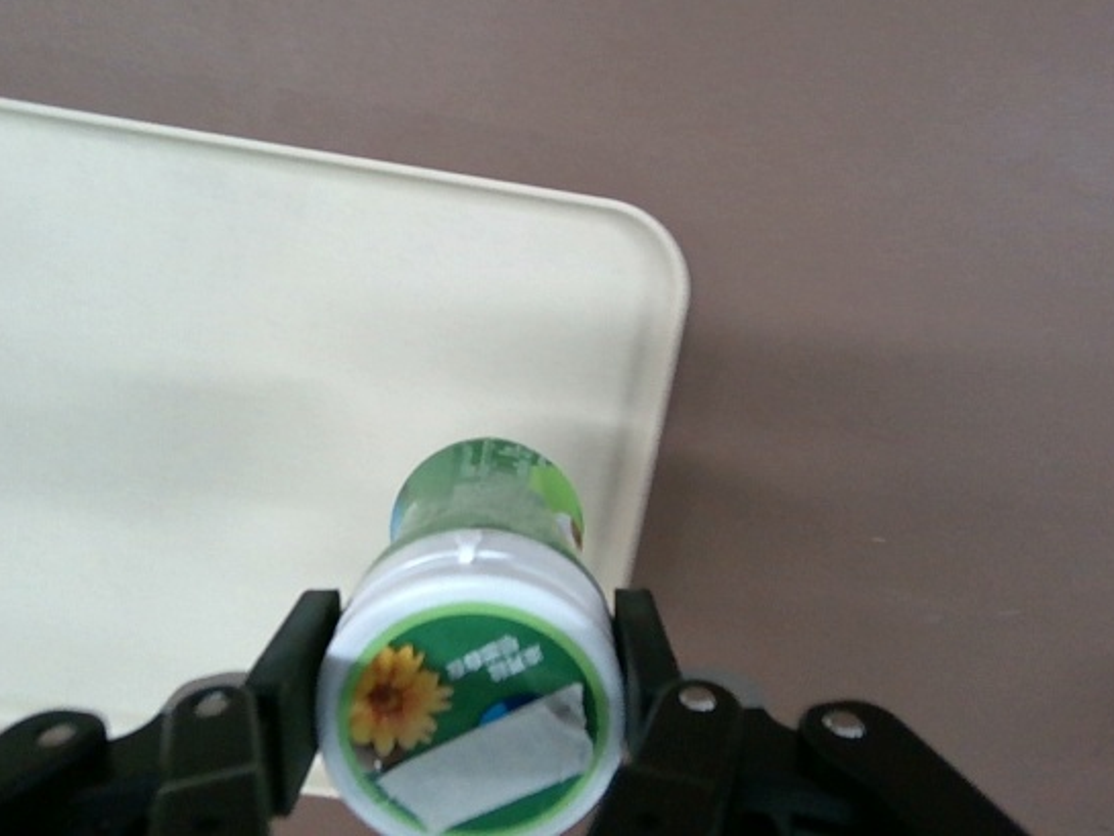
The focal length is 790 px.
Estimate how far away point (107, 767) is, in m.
0.100
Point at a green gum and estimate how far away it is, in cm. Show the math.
Pixel: (473, 644)
Endpoints: (334, 637), (612, 637)
Size in the image = 612 − 334 = 278 px
Physical size ≈ 4.7 cm
Depth = focal length × physical size / size in the image = 790 × 4.7 / 278 = 13.4 cm
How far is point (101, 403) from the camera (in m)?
0.310
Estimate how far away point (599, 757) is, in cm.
13.3
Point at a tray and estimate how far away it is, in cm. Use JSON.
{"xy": [174, 407], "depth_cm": 31.0}
